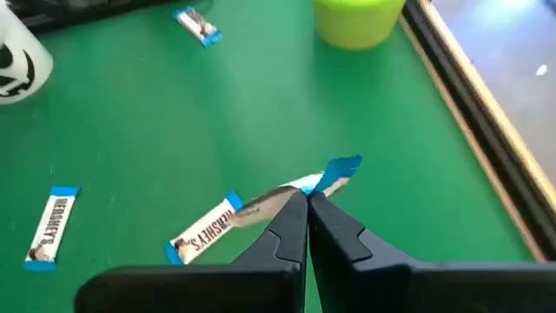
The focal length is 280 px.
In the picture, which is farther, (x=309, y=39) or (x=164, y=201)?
(x=309, y=39)

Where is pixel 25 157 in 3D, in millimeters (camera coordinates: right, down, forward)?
(-333, 1, 361)

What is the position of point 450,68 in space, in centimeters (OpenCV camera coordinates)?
(20.1, -10.6, 33.6)

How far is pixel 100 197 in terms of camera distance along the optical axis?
327 mm

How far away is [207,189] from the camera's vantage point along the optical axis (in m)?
0.32

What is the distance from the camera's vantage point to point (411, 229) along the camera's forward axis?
277 millimetres

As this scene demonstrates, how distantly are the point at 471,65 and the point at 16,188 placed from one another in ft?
1.86

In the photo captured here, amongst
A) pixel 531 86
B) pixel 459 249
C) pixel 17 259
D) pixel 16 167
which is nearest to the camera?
pixel 459 249

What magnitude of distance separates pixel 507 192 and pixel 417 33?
8.90 inches

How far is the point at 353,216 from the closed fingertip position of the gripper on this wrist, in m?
0.19

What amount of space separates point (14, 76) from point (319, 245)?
0.49m

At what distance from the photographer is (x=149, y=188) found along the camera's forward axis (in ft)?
1.07

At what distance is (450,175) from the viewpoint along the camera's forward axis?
0.29 metres

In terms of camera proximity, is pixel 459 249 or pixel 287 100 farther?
pixel 287 100

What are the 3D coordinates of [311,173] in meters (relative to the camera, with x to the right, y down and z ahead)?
(0.032, 0.018, 0.313)

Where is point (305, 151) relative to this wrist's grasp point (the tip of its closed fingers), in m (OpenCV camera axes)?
(0.015, -0.025, 0.216)

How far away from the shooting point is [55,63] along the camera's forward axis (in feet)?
1.41

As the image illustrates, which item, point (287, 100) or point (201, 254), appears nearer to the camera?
point (201, 254)

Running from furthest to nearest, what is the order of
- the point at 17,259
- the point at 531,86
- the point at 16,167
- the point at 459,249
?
the point at 531,86 > the point at 16,167 > the point at 17,259 > the point at 459,249

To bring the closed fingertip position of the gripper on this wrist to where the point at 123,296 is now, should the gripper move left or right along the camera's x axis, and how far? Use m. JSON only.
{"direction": "left", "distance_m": 0.030}

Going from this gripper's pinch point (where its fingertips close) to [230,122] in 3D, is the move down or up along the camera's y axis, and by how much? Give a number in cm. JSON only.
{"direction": "up", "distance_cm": 6.2}

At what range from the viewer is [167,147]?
34.6cm

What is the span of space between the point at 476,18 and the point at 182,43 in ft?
5.53

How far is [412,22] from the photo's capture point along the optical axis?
38.1 cm

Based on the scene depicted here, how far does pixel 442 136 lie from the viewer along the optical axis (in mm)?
314

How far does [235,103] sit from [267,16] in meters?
0.16

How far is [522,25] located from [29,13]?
1.95 meters
